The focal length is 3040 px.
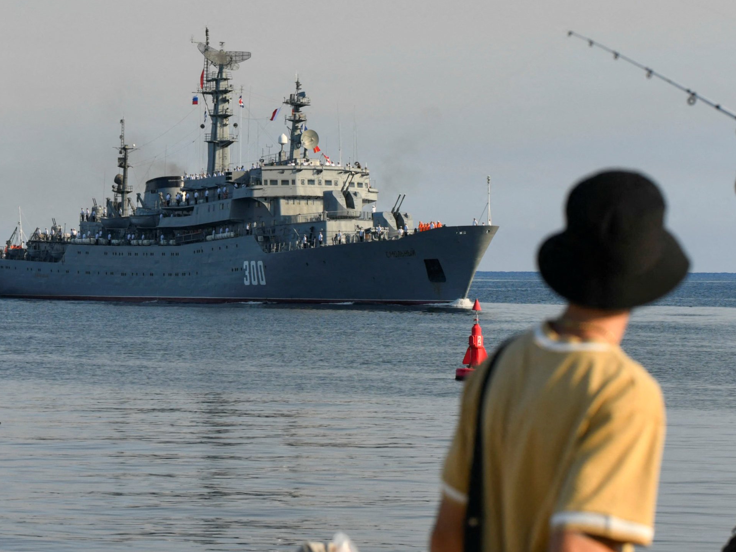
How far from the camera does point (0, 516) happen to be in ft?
77.1

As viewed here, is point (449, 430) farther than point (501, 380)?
Yes

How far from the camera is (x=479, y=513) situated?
4262 millimetres

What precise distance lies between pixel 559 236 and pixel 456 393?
48829 millimetres

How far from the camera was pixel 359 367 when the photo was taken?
67186mm

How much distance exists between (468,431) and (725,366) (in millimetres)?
67916

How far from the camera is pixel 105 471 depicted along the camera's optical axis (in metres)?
30.3

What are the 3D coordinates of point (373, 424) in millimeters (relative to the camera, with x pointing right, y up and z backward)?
(80, -2026, -41607)

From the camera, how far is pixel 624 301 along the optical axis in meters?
4.00

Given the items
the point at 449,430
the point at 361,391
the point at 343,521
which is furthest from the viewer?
the point at 361,391

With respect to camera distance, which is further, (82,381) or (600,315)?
(82,381)

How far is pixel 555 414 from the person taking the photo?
4003 millimetres

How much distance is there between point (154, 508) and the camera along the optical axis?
24786 mm

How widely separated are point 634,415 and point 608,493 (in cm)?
11

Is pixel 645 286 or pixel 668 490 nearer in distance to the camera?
pixel 645 286

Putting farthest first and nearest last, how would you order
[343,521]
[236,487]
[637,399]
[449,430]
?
[449,430] → [236,487] → [343,521] → [637,399]

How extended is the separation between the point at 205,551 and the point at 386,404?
2806 centimetres

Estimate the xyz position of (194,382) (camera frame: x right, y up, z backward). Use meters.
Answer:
(-3.37, -2.06, -58.88)

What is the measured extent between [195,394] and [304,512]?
2804 cm

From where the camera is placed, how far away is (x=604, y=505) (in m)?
3.89

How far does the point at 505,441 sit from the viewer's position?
415 cm

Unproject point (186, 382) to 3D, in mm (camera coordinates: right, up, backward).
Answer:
(-3494, -2052, -58624)

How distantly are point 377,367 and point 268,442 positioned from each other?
30.9m
